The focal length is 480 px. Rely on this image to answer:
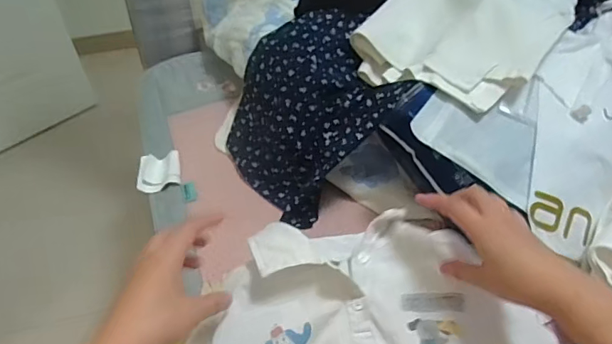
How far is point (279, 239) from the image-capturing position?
45.9cm

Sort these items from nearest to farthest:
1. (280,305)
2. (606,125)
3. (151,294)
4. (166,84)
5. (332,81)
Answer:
(151,294)
(280,305)
(606,125)
(332,81)
(166,84)

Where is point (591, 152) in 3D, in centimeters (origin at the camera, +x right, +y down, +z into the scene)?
(34.3, -2.3, 57.6)

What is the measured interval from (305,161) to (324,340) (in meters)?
0.311

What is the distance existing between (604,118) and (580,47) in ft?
0.361

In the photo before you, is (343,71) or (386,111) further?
(343,71)

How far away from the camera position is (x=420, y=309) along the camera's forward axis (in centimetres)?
46.8

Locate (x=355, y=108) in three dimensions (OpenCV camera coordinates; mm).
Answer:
(66, -83, 642)

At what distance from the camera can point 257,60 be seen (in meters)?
0.742

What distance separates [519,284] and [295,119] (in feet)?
1.310

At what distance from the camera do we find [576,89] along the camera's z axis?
596 mm

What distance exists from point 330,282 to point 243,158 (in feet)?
1.180

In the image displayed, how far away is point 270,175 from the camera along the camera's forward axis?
2.410 ft

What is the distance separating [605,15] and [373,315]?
625 millimetres

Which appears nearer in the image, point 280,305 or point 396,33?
point 280,305

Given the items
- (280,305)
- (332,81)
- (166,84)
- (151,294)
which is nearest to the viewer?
(151,294)

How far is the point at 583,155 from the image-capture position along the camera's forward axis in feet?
1.885

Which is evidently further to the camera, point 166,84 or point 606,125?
point 166,84

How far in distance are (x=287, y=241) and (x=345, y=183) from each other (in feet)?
0.898

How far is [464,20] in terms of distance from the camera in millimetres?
639

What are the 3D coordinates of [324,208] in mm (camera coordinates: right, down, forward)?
(28, 56, 713)

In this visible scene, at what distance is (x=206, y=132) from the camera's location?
0.822 meters

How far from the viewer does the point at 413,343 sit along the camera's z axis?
462 mm
